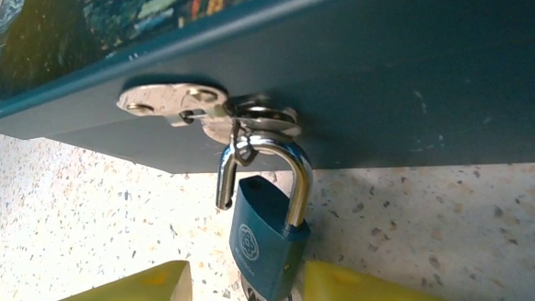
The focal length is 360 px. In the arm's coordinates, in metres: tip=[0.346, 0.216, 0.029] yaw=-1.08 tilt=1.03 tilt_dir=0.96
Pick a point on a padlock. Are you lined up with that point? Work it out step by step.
Padlock: at (264, 238)
Spot straight below the gripper: (249, 278)
Gap right in the picture ≈ 0.009 m
Gap up in the picture ≈ 0.009 m
Picture right, in the arm's axes = (cos(yaw), sin(yaw)) = (cos(-1.08), sin(-1.08)) = (0.471, -0.882)
Picture up, in the arm's axes = (-sin(yaw), cos(yaw)) = (0.882, 0.471)
Move = gap right * picture right + gap up * picture up = 0.009 * (0.471, -0.882) + 0.009 * (0.882, 0.471) = (0.012, -0.004) m
Goal = tip + move = (0.346, 0.216) + (0.012, -0.004) = (0.358, 0.212) m
Length of the move = sqrt(0.012^2 + (-0.004)^2) = 0.013 m
Lined up (within 0.02 m)? 0.013 < 0.02, so yes
